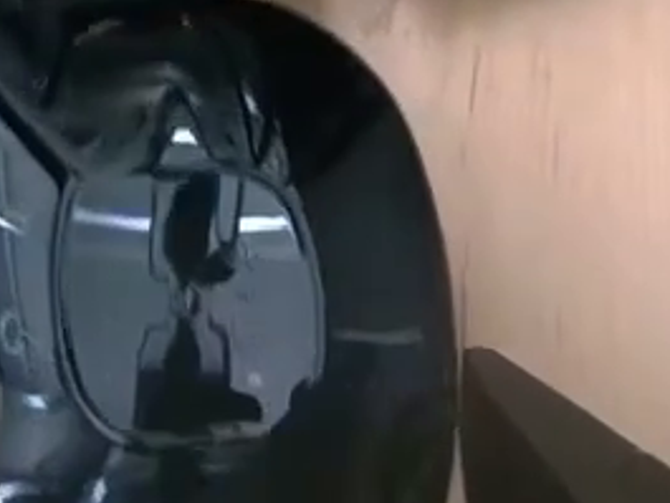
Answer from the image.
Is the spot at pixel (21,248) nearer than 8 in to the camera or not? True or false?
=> true
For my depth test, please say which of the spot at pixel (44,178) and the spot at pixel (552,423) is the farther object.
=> the spot at pixel (44,178)
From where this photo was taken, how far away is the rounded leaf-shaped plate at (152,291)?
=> 4.1 in
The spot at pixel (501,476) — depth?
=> 3.3 in
